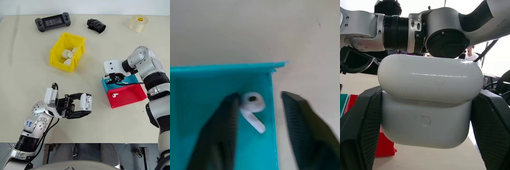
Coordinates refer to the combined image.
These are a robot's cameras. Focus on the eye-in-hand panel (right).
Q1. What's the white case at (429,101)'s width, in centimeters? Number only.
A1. 5

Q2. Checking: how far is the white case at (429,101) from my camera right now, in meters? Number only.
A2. 0.08

